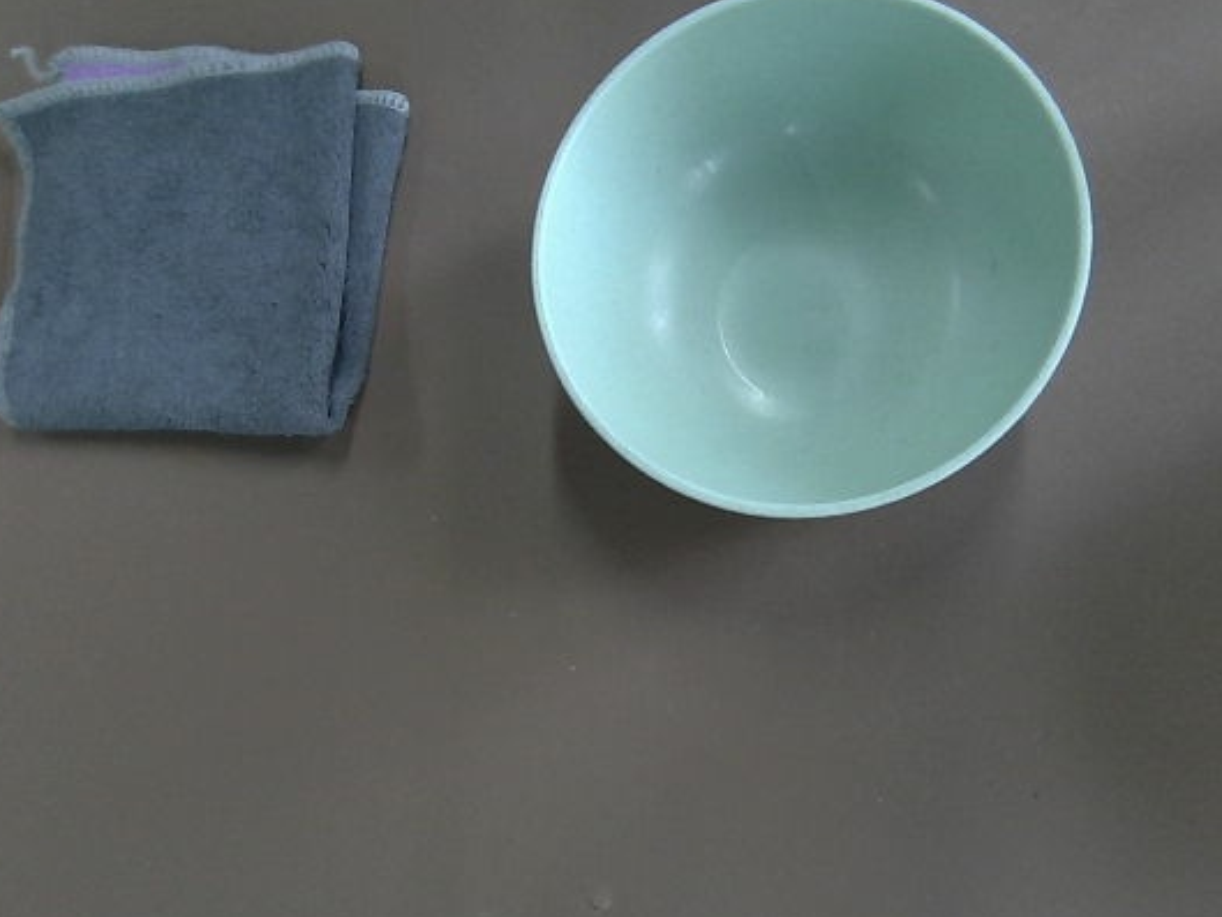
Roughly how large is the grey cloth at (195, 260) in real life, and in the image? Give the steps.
Actual span ≈ 12.8 cm
Endpoints: (192, 49), (199, 428)
Span in the image = √((199 − 192)² + (428 − 49)²) = 379 px
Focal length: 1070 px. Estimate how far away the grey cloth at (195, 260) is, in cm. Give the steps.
Distance = focal length × actual span ÷ span in the image = 1070 × 12.8 ÷ 379 = 36.1 cm
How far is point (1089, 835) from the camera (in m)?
0.29
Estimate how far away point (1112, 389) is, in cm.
29.8
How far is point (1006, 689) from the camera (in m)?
0.29
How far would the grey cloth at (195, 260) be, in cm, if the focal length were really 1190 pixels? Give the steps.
Distance = focal length × actual span ÷ span in the image = 1190 × 12.8 ÷ 379 = 40.2 cm
